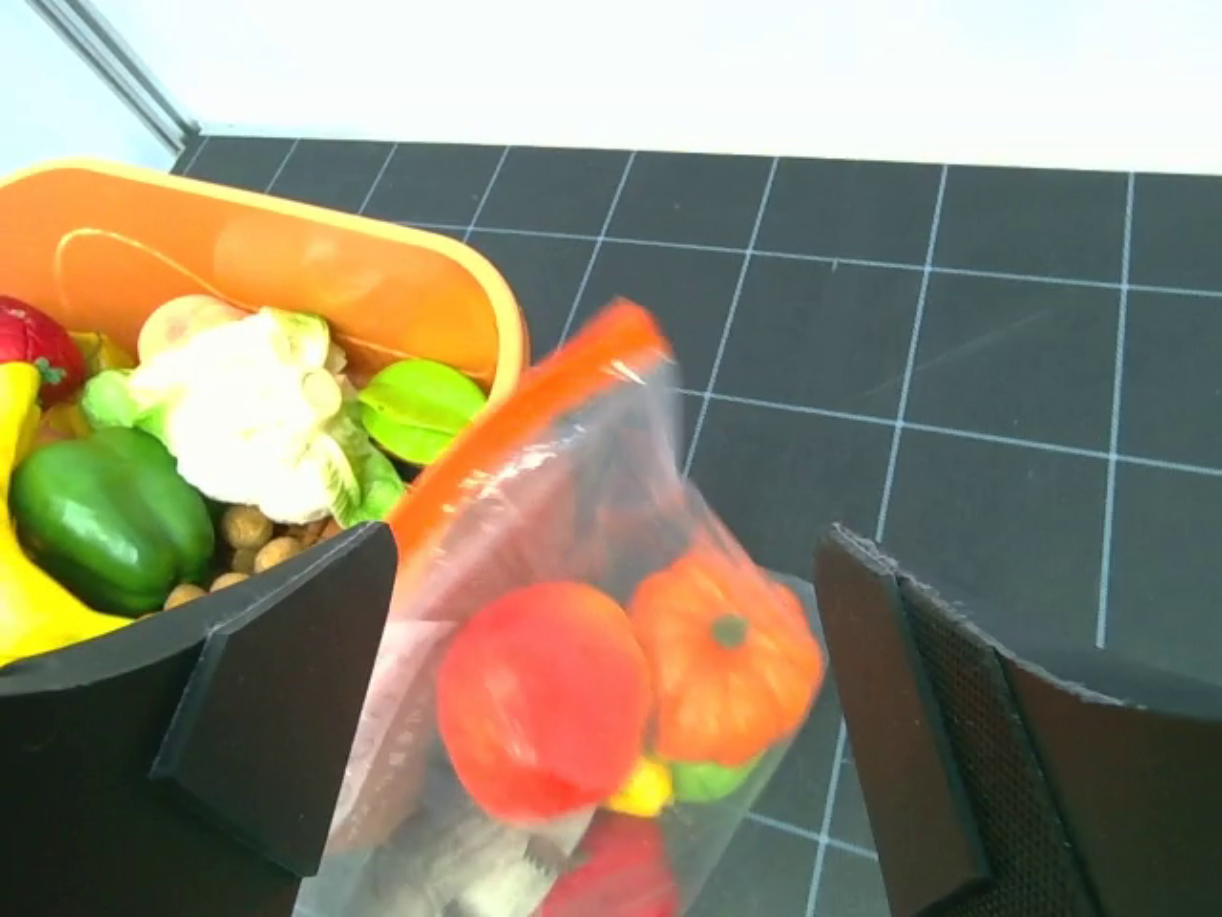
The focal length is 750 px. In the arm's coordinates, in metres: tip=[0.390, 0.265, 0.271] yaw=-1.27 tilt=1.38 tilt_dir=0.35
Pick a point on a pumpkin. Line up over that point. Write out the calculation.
Pumpkin: pixel (722, 635)
Spot straight below the gripper: (698, 685)
Offset right in the image ≈ 0.009 m
Offset up in the image ≈ 0.017 m
Image right, in the arm's axes = (cos(yaw), sin(yaw)) = (cos(-1.27), sin(-1.27)) = (0.296, -0.955)
Image up, in the arm's axes = (-sin(yaw), cos(yaw)) = (0.955, 0.296)
Move = offset right × image right + offset up × image up = 0.009 × (0.296, -0.955) + 0.017 × (0.955, 0.296) = (0.019, -0.004) m
Target = tip + move = (0.390, 0.265) + (0.019, -0.004) = (0.409, 0.261) m
Length of the move = √(0.019² + (-0.004)²) = 0.019 m
Lined up before the move (within 0.02 m)? 0.019 < 0.02, so yes
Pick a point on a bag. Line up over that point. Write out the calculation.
Bag: pixel (596, 682)
Spot straight below the gripper: (698, 685)
Offset right in the image ≈ -0.031 m
Offset up in the image ≈ -0.002 m
Image right, in the arm's axes = (cos(yaw), sin(yaw)) = (cos(-1.27), sin(-1.27)) = (0.296, -0.955)
Image up, in the arm's axes = (-sin(yaw), cos(yaw)) = (0.955, 0.296)
Move = offset right × image right + offset up × image up = -0.031 × (0.296, -0.955) + (-0.002) × (0.955, 0.296) = (-0.011, 0.029) m
Target = tip + move = (0.390, 0.265) + (-0.011, 0.029) = (0.379, 0.294) m
Length of the move = √((-0.011)² + 0.029²) = 0.031 m
Lined up before the move (within 0.02 m)? 0.031 ≥ 0.02, so no
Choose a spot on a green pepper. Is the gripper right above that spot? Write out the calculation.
Green pepper: pixel (111, 524)
Spot straight below the gripper: (698, 685)
Offset right in the image ≈ -0.269 m
Offset up in the image ≈ 0.082 m
Image right, in the arm's axes = (cos(yaw), sin(yaw)) = (cos(-1.27), sin(-1.27)) = (0.296, -0.955)
Image up, in the arm's axes = (-sin(yaw), cos(yaw)) = (0.955, 0.296)
Move = offset right × image right + offset up × image up = -0.269 × (0.296, -0.955) + 0.082 × (0.955, 0.296) = (-0.001, 0.281) m
Target = tip + move = (0.390, 0.265) + (-0.001, 0.281) = (0.389, 0.546) m
Length of the move = √((-0.001)² + 0.281²) = 0.281 m
Lined up (within 0.02 m)? 0.281 ≥ 0.02, so no
